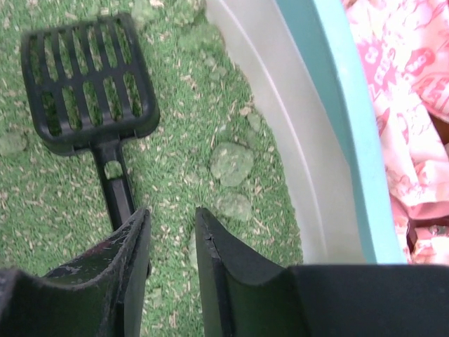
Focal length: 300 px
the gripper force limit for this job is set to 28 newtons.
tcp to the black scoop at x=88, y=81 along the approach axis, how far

12.5 cm

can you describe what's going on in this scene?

a black slotted scoop is lying on a speckled green surface, with the dark gripper fingers near its handle. to the right is part of a white container with a light blue rim, and there's some crumpled pink patterned material inside it.

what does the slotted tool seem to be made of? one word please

plastic

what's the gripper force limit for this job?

28 newtons

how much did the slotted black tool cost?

can't tell from the photo

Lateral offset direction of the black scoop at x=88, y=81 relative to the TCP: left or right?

left

